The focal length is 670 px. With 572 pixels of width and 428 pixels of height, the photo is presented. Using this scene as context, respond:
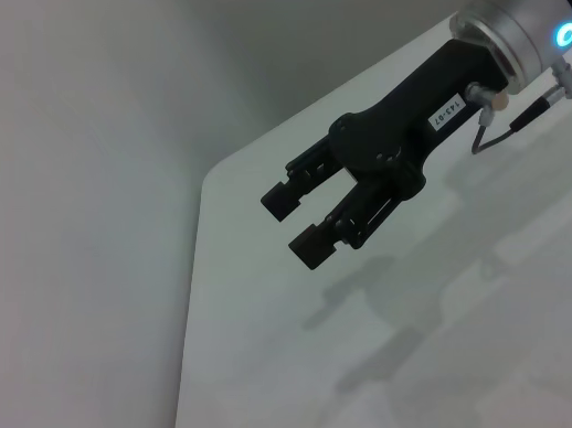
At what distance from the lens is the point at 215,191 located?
682mm

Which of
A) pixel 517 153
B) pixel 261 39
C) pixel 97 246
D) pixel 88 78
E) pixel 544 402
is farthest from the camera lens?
pixel 261 39

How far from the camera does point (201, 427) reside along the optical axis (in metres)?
0.459

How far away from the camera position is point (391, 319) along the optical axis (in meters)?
0.423

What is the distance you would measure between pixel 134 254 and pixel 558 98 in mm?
358

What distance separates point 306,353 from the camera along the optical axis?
0.447 m

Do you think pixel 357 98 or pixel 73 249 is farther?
pixel 357 98

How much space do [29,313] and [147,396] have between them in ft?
0.379

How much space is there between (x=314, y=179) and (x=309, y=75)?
0.746m

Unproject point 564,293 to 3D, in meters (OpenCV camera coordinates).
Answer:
(0.150, 0.043, 0.365)

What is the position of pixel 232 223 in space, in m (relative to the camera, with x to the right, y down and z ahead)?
(-0.049, 0.009, 0.620)

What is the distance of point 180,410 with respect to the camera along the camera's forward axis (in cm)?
48.2

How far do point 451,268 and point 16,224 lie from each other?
0.294 metres

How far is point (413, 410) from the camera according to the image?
1.211ft

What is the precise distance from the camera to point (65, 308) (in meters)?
0.474

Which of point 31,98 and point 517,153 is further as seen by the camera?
point 31,98

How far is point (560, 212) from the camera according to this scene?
0.404 m

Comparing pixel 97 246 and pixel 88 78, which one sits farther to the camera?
pixel 88 78

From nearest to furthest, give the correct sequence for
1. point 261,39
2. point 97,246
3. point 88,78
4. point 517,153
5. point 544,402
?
point 544,402
point 517,153
point 97,246
point 88,78
point 261,39

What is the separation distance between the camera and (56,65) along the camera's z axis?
1.941 ft

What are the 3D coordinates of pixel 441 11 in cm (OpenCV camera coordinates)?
(23.7, -31.1, 103.7)

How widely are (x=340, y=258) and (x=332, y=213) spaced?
0.590 ft

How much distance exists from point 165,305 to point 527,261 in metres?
0.309
